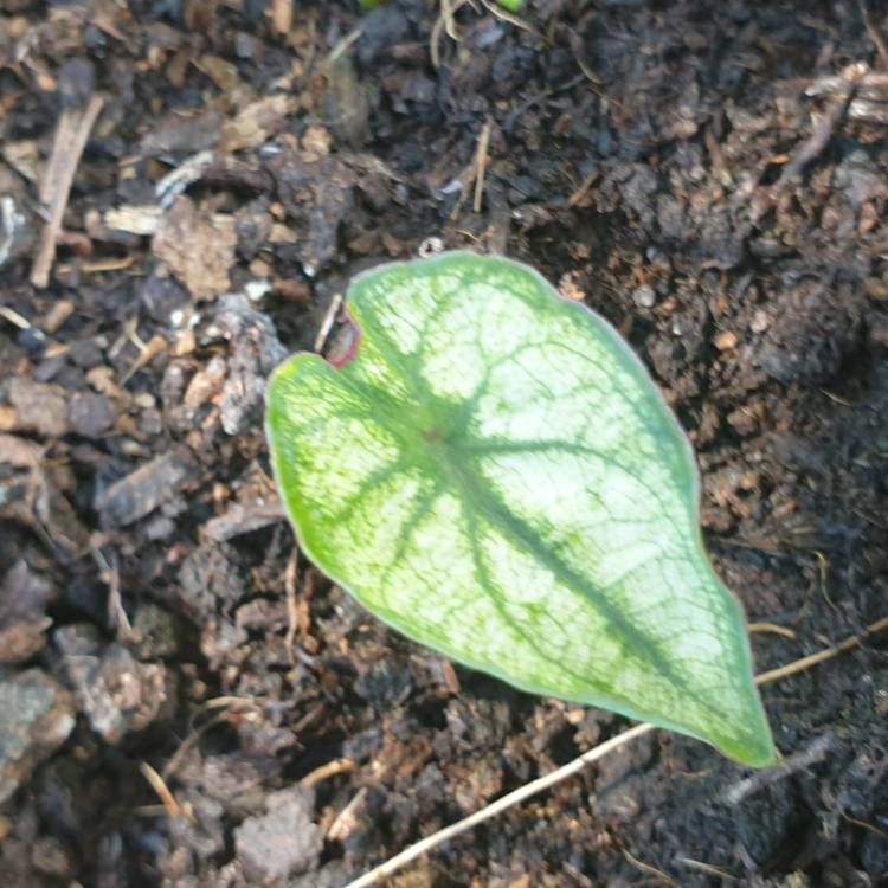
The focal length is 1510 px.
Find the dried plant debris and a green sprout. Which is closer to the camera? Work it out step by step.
Dried plant debris: at (197, 248), depth ≈ 16.7 cm
Green sprout: at (515, 497), depth ≈ 13.5 cm
Depths: 13.5 < 16.7
Closer to the camera: green sprout
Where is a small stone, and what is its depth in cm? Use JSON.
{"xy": [113, 686], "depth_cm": 15.4}
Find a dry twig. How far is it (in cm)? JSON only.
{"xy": [62, 179], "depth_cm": 17.2}
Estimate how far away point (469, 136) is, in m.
0.171
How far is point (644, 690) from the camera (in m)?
0.123
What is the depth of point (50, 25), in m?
0.174
